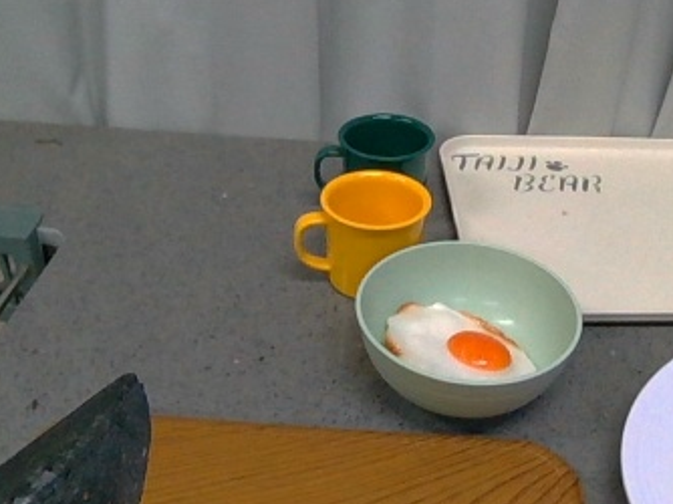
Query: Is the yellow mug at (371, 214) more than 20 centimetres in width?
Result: No.
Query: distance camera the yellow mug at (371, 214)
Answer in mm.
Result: 588
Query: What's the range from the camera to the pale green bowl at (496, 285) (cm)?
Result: 53.5
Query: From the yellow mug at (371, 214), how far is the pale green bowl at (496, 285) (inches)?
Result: 4.4
